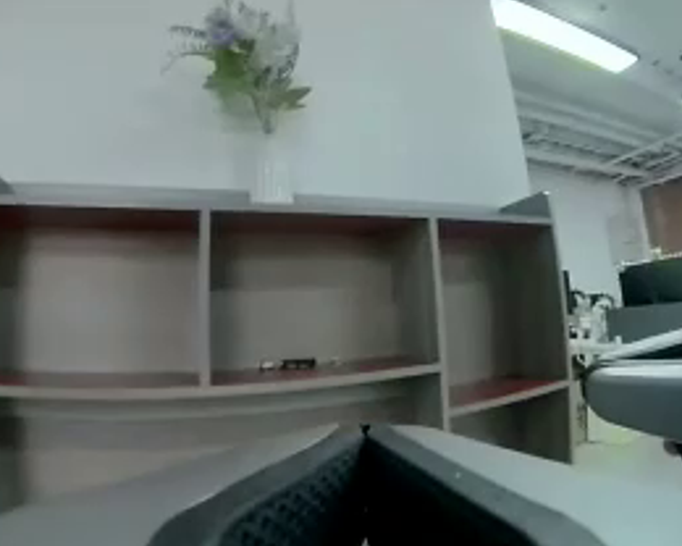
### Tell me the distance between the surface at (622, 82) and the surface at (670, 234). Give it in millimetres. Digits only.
3298

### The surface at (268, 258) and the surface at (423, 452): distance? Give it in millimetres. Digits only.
545

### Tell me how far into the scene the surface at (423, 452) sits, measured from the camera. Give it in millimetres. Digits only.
92

